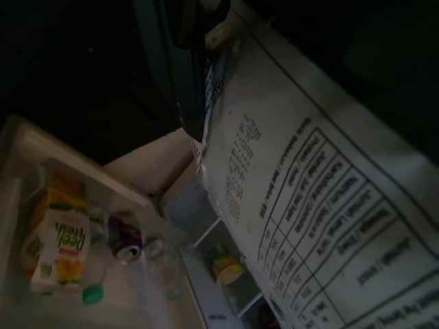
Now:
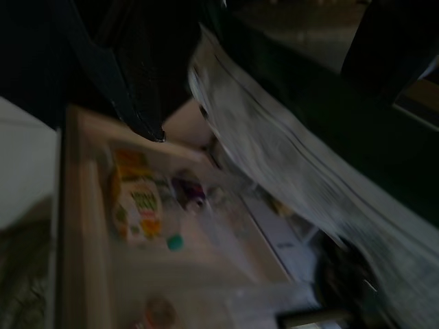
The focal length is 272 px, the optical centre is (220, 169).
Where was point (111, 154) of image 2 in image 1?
[45, 175]
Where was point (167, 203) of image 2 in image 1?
[95, 245]
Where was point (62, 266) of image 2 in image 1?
out of view
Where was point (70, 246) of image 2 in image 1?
out of view
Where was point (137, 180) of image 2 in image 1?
[68, 210]
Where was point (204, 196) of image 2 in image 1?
[141, 244]
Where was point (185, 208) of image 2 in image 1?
[116, 255]
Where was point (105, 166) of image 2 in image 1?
[33, 188]
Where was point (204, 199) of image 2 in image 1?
[139, 248]
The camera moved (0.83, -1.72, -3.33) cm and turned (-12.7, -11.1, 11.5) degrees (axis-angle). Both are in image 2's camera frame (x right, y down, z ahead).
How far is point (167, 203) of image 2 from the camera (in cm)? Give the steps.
Same point in image 1: (95, 245)
Lens distortion: small
With the camera's turn undone = (95, 245) rotated by (12.7, 11.1, -11.5) degrees = (168, 196)
Parallax in y = 196 - 203 = -7 px, too small to triangulate
Estimated depth ~ 59.9 cm
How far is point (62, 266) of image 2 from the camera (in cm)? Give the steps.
Same point in image 1: out of view, so can't triangulate
Estimated depth ~ 39.7 cm
